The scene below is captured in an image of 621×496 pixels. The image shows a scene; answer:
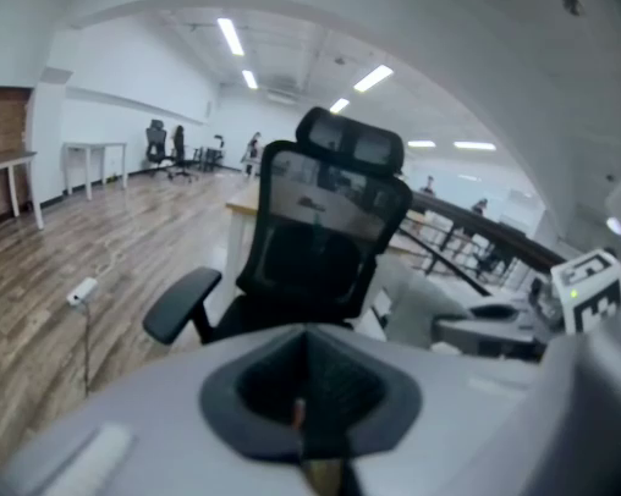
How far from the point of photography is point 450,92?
1.19 metres

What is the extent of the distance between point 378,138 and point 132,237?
2.01m

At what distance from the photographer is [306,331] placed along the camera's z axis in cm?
10.3

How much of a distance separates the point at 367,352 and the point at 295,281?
0.56 m

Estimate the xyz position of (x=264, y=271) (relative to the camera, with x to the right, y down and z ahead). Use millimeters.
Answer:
(-155, 82, 609)

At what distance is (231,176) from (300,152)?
16.696 feet

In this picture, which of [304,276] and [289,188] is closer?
[289,188]

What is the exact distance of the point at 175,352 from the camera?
0.71 meters

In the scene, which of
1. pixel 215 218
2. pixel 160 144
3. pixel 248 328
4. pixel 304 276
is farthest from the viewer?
pixel 160 144

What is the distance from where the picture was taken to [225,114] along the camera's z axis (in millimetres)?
4633

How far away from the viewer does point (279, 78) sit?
3862mm

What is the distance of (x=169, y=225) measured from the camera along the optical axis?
164.9 centimetres

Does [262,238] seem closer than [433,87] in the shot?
Yes

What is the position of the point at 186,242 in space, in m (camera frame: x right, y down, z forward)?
(-1.161, -0.038, 1.511)

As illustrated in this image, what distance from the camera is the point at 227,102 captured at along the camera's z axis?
14.690ft

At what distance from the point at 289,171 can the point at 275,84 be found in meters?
6.03

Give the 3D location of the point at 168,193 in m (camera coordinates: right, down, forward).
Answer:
(-2.260, -0.840, 2.369)

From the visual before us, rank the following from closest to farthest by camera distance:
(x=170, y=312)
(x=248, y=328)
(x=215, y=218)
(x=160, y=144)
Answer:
1. (x=170, y=312)
2. (x=248, y=328)
3. (x=215, y=218)
4. (x=160, y=144)

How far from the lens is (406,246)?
0.81 m

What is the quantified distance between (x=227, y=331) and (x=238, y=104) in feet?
21.58

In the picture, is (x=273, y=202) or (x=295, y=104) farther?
(x=295, y=104)

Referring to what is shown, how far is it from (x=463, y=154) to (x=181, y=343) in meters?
6.80

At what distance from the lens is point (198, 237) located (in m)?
1.65
